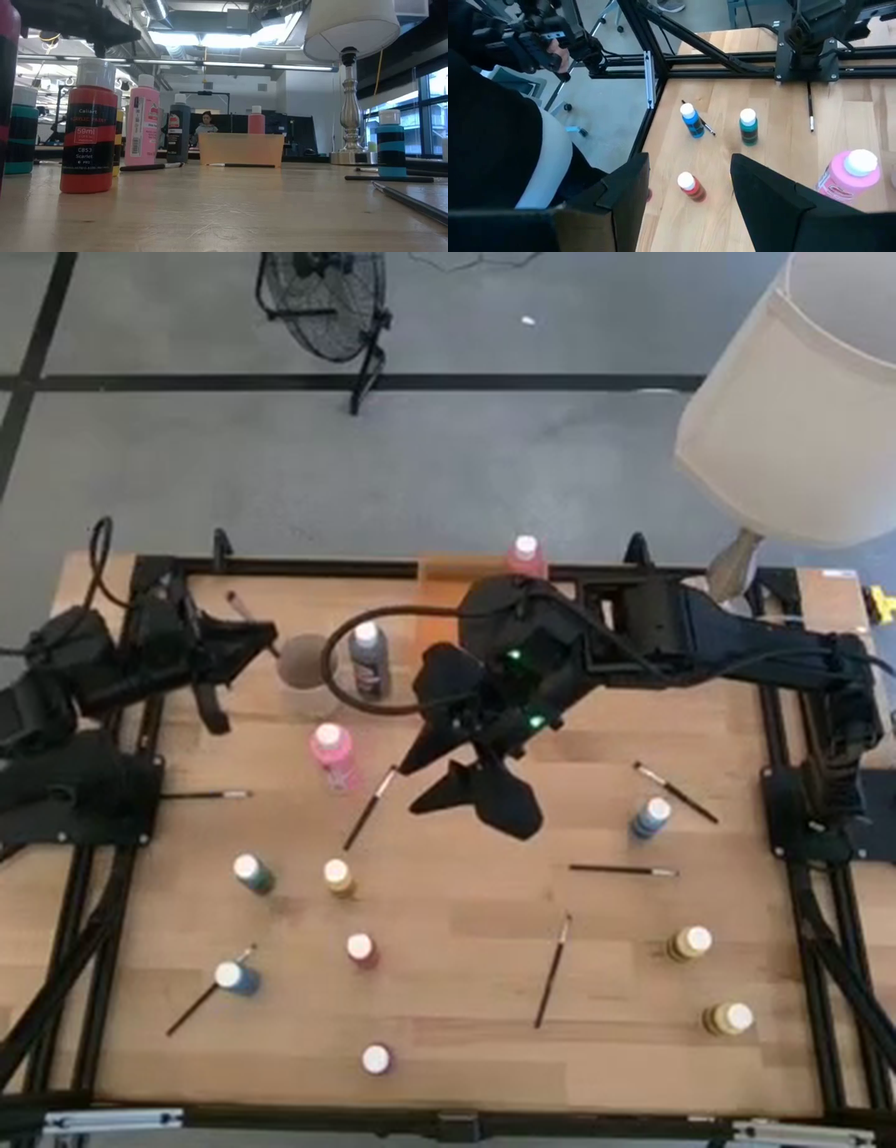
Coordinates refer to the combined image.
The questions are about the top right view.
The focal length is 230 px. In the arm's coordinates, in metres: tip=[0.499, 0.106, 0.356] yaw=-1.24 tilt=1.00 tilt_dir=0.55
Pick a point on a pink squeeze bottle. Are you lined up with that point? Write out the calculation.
Pink squeeze bottle: at (850, 174)
Going straight down, the gripper lands at: (746, 246)
Offset right in the image ≈ 0.145 m
Offset up in the image ≈ 0.060 m
Image right, in the arm's axes = (cos(yaw), sin(yaw)) = (cos(-1.24), sin(-1.24)) = (0.325, -0.946)
Image up, in the arm's axes = (-sin(yaw), cos(yaw)) = (0.946, 0.325)
Move = offset right · image right + offset up · image up = 0.145 · (0.325, -0.946) + 0.060 · (0.946, 0.325) = (0.104, -0.118) m
Goal = tip + move = (0.499, 0.106) + (0.104, -0.118) = (0.603, -0.012) m
Distance to move = √(0.104² + (-0.118)²) = 0.157 m
Lined up (within 0.02 m)? 0.157 ≥ 0.02, so no
